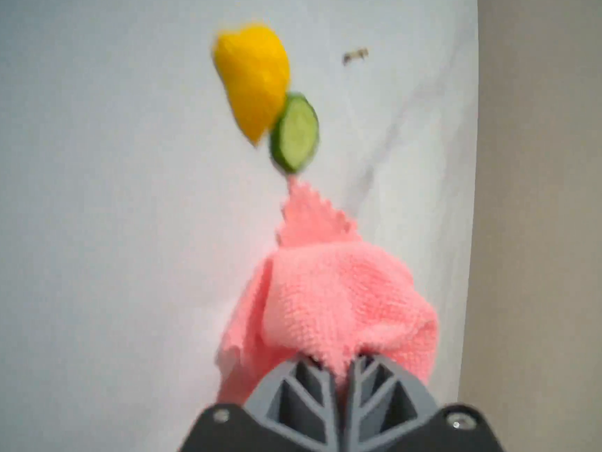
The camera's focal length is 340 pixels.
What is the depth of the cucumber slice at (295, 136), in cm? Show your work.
True size ~ 3.0 cm
Opposite edges: (281, 169), (310, 103)
Apparent size = sqrt((310 - 281)**2 + (169 - 103)**2) = 72 px
Depth = focal length * true size / apparent size = 340 * 3.0 / 72 = 14.2 cm
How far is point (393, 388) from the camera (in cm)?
8.9
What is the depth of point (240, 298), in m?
0.122
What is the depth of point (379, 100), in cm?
21.8
